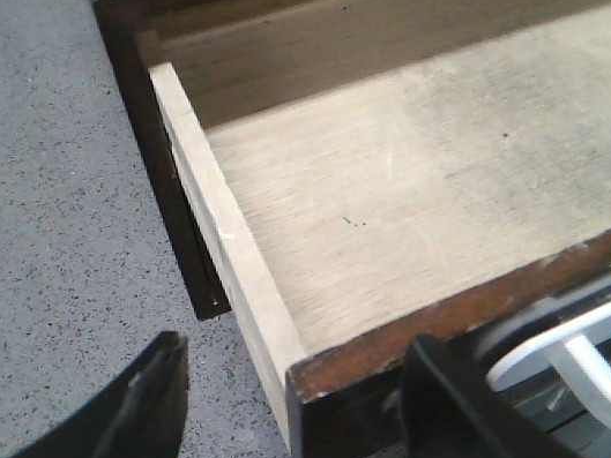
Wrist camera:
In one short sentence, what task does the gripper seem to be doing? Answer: It seems to be opening or closing a wooden drawer.
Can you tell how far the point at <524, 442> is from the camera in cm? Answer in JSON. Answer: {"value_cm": 7.8}
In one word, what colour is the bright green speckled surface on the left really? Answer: Grey
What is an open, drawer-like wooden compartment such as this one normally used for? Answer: Storing things
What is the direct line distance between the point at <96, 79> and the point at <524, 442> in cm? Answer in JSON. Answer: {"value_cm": 50.4}
